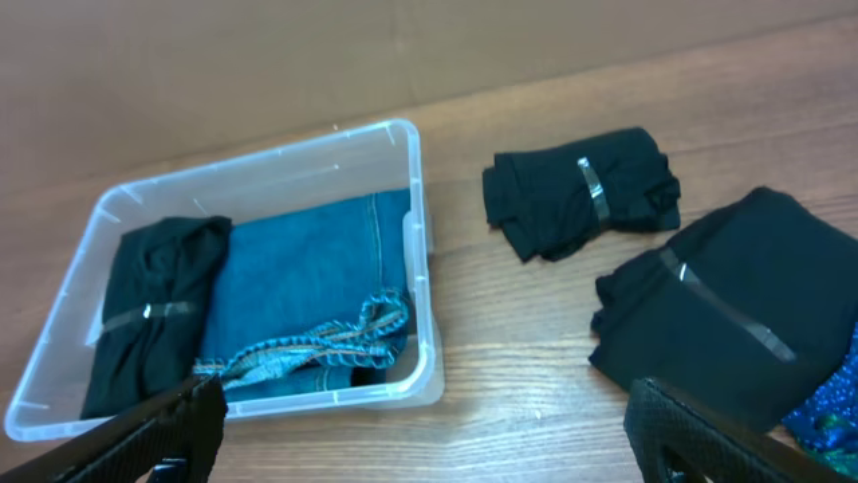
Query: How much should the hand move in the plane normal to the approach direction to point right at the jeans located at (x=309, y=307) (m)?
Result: The gripper should go 0.124 meters left and 0.182 meters down.
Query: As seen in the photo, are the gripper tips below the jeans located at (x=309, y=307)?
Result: Yes.
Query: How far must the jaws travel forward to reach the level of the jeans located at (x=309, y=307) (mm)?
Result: Around 311 millimeters to go.
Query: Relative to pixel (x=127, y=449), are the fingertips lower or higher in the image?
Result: In the image, the fingertips appear higher than pixel (x=127, y=449).
